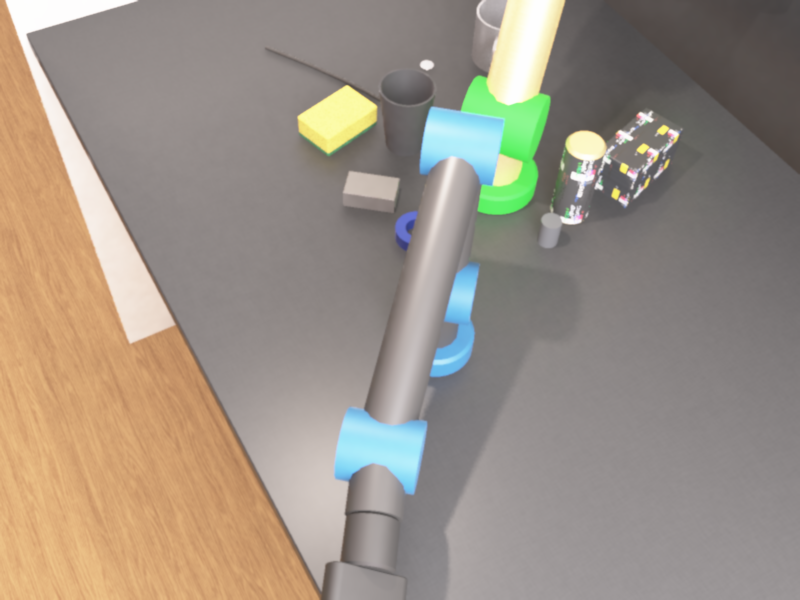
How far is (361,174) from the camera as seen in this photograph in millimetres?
1314

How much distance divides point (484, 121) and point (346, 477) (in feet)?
1.320

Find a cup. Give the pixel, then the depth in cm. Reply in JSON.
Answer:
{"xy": [406, 118], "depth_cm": 130.5}

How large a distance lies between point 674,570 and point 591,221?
1.662 ft

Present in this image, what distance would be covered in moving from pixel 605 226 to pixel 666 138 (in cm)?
15.3

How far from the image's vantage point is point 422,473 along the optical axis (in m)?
1.071

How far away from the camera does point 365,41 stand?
1.534 m

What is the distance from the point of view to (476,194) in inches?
39.61

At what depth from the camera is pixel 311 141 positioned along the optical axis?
1.382 meters

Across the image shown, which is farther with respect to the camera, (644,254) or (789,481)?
(644,254)

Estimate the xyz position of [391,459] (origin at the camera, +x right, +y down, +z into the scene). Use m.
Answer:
(-0.008, 0.157, 0.909)

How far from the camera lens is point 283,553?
6.369 feet

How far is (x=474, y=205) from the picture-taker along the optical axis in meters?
1.028

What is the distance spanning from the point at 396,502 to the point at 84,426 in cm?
139.8

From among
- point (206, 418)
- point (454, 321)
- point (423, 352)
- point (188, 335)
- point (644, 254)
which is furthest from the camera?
point (206, 418)

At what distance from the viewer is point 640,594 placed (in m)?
0.995

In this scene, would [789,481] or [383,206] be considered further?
[383,206]

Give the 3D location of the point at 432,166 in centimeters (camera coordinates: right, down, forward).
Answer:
(3.5, -14.5, 100.3)
